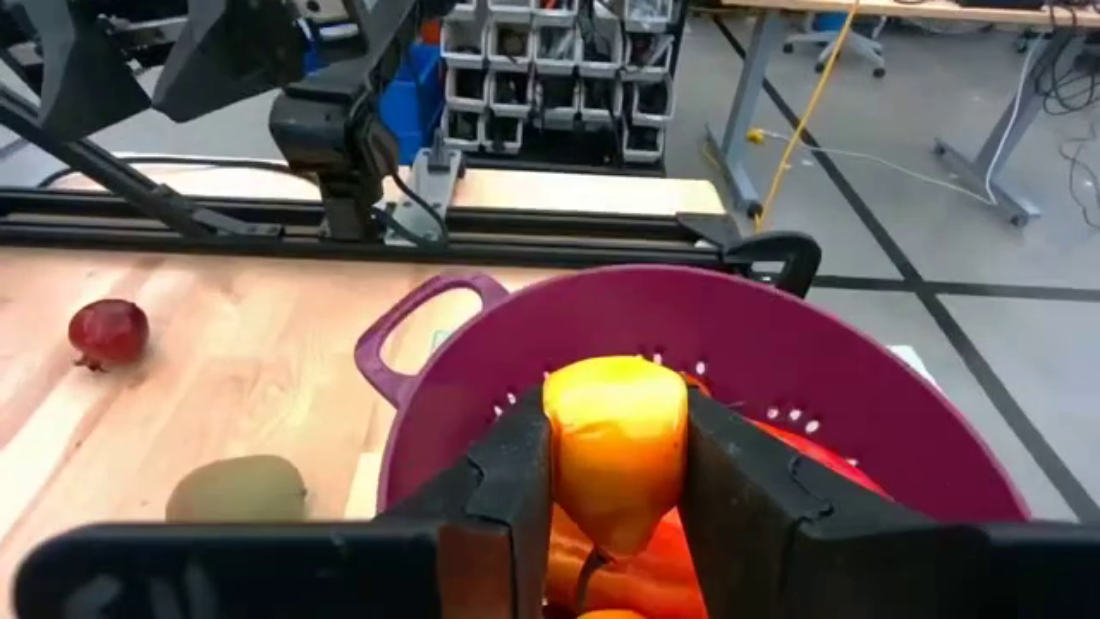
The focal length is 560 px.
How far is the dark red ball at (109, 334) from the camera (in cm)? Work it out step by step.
Physical span ~ 5.0 cm
Opposite edges: (101, 299), (117, 364)
Span in the image = sqrt((117 - 101)**2 + (364 - 299)**2) = 67 px
Depth = focal length * physical span / span in the image = 560 * 5.0 / 67 = 41.8 cm
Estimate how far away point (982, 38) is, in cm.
394.9
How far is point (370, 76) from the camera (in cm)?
45.9
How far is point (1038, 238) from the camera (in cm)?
217.3
